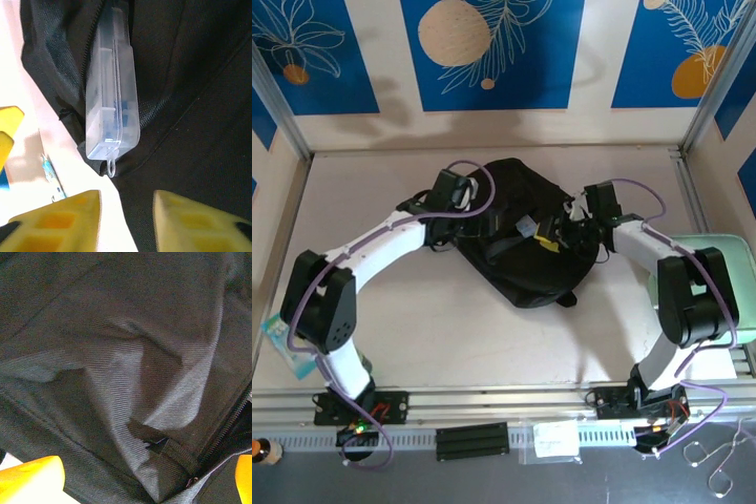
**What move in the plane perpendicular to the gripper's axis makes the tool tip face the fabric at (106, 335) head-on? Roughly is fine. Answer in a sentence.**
In the wrist camera view, aligning the jaws with the fabric at (106, 335) takes a move of 3 cm left and 4 cm up.

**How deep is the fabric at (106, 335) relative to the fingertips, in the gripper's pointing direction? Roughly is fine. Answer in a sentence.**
The remaining forward travel before the fingers are even with the fabric at (106, 335) is 6 cm.

